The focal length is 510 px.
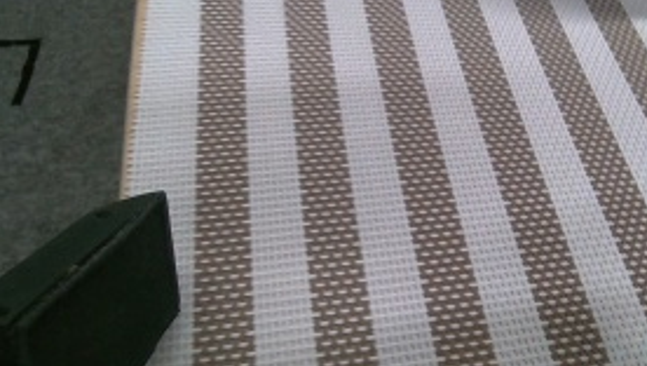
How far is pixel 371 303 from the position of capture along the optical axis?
0.100 m

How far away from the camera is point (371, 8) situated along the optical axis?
0.143 m

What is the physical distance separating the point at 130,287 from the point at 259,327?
30 millimetres

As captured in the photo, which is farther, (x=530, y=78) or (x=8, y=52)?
(x=8, y=52)

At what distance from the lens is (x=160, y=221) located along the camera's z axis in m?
0.083

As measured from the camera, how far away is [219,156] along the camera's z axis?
118 mm

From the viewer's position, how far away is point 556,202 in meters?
0.111

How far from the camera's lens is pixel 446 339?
96mm

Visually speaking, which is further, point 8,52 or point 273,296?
point 8,52

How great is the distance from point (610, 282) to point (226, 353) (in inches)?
3.10

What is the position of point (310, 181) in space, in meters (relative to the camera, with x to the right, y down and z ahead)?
(-0.003, 0.000, 0.114)

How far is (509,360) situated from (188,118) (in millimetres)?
88

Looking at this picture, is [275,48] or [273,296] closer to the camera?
[273,296]

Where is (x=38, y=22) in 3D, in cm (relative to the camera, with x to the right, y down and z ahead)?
(-55.5, -31.6, 106.1)

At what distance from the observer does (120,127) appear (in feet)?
3.042

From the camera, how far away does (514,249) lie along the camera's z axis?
105 mm

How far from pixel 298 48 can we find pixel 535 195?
71 mm

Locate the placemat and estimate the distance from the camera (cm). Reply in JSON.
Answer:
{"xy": [434, 191], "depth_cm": 11.3}
